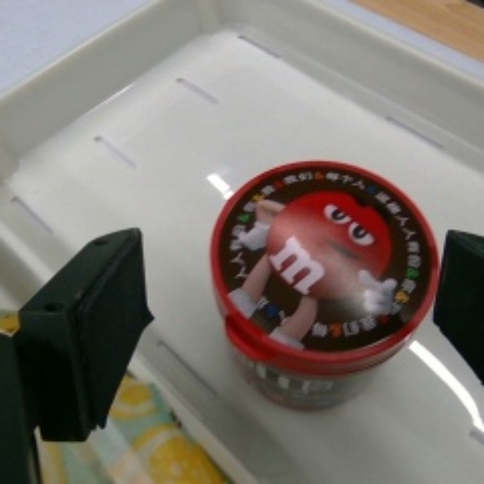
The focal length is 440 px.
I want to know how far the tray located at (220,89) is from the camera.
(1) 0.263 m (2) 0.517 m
1
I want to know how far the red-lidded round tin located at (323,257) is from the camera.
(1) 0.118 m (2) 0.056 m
1
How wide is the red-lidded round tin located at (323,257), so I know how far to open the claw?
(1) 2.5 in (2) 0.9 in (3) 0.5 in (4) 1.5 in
1
